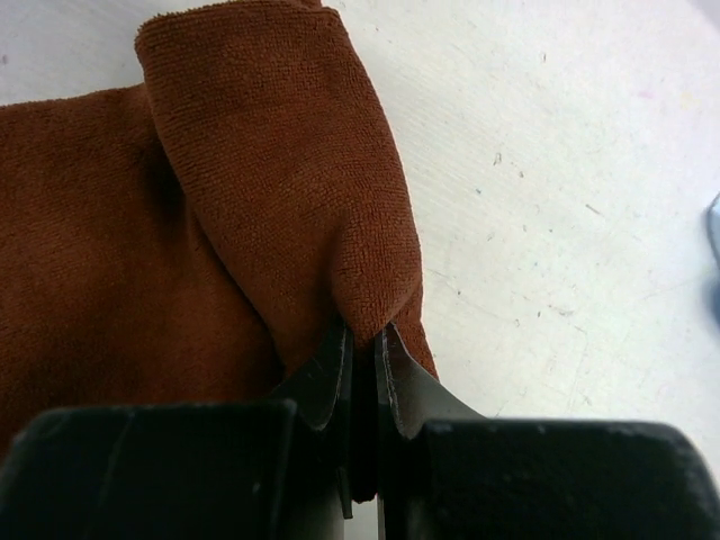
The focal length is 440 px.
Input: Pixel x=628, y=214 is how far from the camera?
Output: 24.0 cm.
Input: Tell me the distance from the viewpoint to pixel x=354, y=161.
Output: 14.4 cm.
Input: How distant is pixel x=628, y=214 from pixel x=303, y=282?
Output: 19.3 cm.
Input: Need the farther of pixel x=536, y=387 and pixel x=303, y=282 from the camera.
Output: Pixel x=536, y=387.
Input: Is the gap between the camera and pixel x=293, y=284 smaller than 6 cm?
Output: No.
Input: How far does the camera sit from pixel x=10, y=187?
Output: 13.5 cm.
